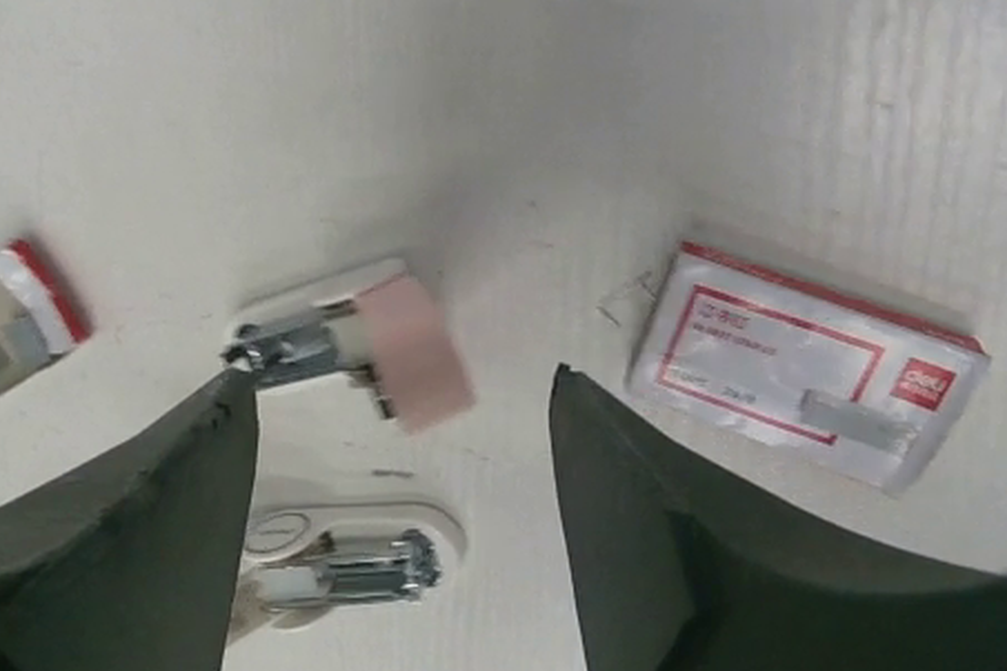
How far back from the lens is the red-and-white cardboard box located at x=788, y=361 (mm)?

193 millimetres

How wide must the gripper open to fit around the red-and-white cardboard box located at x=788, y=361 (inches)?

1.5 inches

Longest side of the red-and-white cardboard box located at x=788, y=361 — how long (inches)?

2.7 inches

